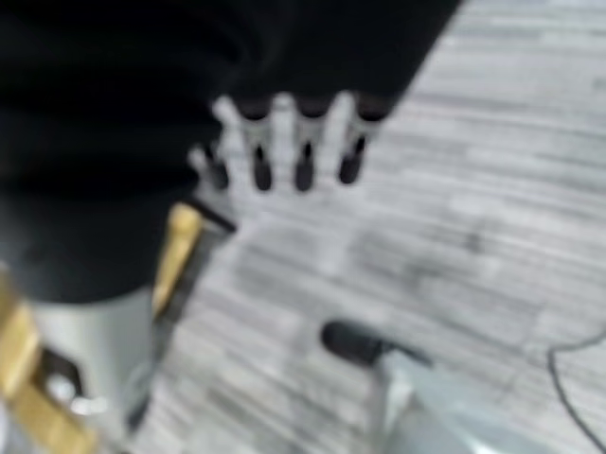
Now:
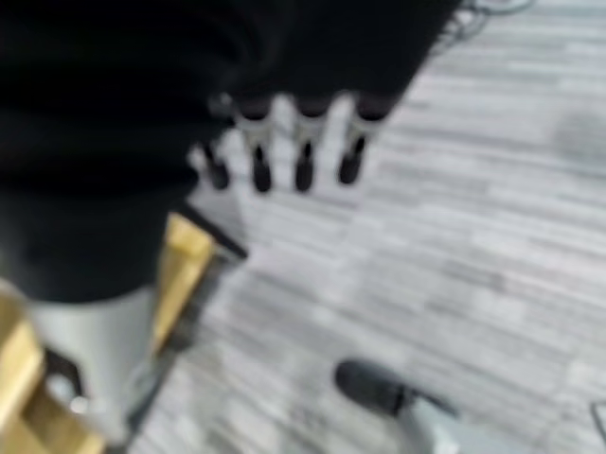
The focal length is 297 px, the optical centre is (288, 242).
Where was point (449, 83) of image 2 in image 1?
hidden
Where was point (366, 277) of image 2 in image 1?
[350, 243]
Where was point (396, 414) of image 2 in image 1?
[372, 365]
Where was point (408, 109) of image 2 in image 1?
hidden
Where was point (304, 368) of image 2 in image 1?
[293, 330]
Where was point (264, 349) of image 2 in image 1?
[256, 315]
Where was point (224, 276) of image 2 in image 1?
[215, 250]
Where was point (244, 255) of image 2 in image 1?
[233, 229]
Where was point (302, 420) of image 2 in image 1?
[291, 375]
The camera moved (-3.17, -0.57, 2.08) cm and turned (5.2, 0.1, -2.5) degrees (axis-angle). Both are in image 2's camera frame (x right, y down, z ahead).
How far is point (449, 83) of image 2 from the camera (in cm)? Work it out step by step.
Match in image 1: hidden, so can't triangulate
Depth ≈ 75.0 cm
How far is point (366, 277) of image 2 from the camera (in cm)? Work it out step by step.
Match in image 1: (350, 243)
Lens distortion: small
Corrected for the turn = (350, 243) rotated by (-5.2, -0.1, 2.5) degrees = (349, 273)
Shift in x = 349 - 366 = -17 px
Pixels from centre = 349 - 288 = 61 px
Depth = (focal length × move right - pixels from centre × move ahead) / shift = (297 × (-3.17) - 61 × 2.08) / (-17) = (-941.49 - 126.88) / (-17) = -1068.37 / (-17) = 62.8 cm
